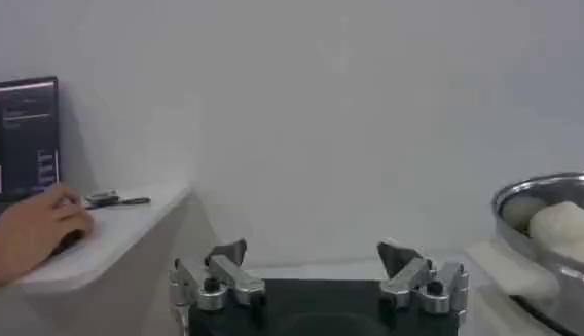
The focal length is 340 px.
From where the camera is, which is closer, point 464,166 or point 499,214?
point 499,214

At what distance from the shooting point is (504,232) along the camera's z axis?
0.352 m

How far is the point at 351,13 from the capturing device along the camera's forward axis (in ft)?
2.020

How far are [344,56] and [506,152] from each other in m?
0.366

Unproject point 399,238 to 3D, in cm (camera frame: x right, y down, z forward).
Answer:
(23.0, 15.1, 72.2)

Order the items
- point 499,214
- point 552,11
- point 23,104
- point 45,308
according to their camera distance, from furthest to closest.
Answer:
point 45,308 > point 23,104 > point 552,11 > point 499,214

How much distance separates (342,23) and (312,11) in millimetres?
61

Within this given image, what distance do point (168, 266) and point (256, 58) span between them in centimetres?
51.3

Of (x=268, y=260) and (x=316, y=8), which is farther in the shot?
(x=268, y=260)

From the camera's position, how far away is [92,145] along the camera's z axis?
73.5 cm

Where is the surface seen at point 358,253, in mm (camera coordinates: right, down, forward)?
(145, 186, 739)

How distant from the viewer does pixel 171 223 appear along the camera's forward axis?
764 mm

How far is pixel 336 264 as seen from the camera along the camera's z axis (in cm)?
73.1

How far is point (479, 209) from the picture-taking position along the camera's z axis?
0.687m

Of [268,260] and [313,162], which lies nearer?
[313,162]

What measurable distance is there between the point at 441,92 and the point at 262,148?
36.3 centimetres

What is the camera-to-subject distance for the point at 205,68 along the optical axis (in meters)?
0.668

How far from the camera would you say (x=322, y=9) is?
619 millimetres

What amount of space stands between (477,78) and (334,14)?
29.0 centimetres

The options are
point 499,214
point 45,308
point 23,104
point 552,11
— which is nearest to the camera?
point 499,214

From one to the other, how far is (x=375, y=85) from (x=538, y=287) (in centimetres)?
44.3

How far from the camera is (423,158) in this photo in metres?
0.671

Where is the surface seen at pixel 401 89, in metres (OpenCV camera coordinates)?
(0.209, -0.149, 0.640)
